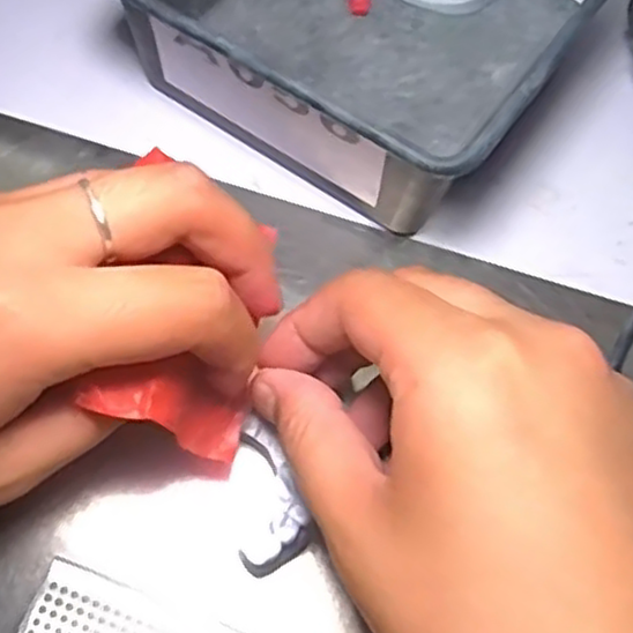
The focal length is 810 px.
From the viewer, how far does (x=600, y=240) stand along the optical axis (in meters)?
0.314

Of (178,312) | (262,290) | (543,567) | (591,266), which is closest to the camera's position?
(543,567)

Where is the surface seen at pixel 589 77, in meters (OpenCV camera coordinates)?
(0.115, -0.102, 0.348)

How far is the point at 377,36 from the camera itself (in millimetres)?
347

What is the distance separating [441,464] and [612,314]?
14.9 centimetres

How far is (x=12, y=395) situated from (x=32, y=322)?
0.065 feet

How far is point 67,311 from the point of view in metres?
0.184

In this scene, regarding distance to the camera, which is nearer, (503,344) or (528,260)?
(503,344)

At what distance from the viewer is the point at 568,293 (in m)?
0.304

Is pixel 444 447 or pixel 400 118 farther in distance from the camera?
pixel 400 118

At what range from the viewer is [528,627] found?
0.166m

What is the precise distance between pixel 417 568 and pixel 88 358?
8.9 centimetres

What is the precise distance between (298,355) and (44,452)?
0.258 ft

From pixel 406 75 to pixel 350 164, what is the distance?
59 mm

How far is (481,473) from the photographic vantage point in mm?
174

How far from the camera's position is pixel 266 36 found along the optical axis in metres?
0.343

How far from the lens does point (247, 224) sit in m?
0.227

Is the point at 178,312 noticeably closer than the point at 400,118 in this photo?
Yes

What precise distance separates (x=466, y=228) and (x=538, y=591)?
0.171m

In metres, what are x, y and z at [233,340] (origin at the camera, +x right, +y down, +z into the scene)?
(-0.022, 0.006, 0.211)

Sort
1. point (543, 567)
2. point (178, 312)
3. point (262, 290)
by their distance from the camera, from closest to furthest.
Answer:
point (543, 567)
point (178, 312)
point (262, 290)

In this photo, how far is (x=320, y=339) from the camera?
0.236 meters

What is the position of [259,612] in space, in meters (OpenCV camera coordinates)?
(-0.018, 0.089, 0.249)
